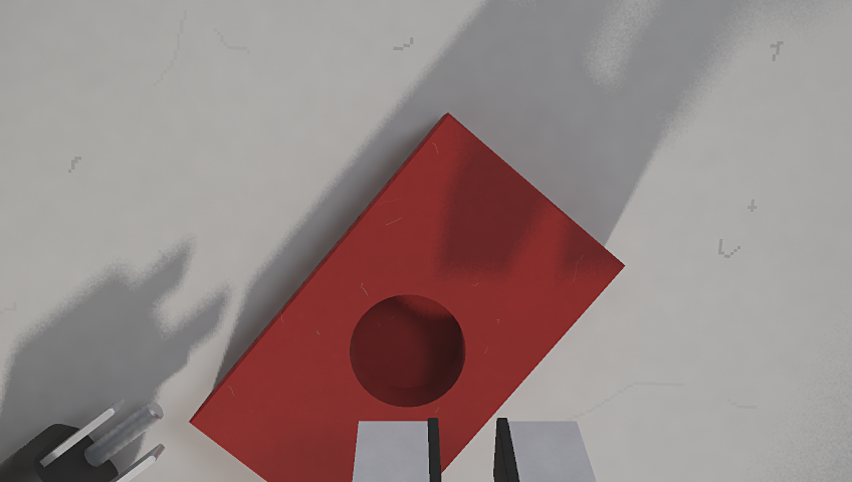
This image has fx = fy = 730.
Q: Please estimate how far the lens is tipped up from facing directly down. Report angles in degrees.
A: around 8°
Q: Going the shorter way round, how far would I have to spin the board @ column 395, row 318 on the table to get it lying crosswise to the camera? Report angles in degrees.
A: around 50°
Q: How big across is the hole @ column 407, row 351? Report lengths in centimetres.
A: around 2.4 centimeters
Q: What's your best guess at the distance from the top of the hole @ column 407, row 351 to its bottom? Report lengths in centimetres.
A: around 1.2 centimeters
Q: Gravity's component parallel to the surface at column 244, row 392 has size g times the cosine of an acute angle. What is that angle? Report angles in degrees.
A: around 90°
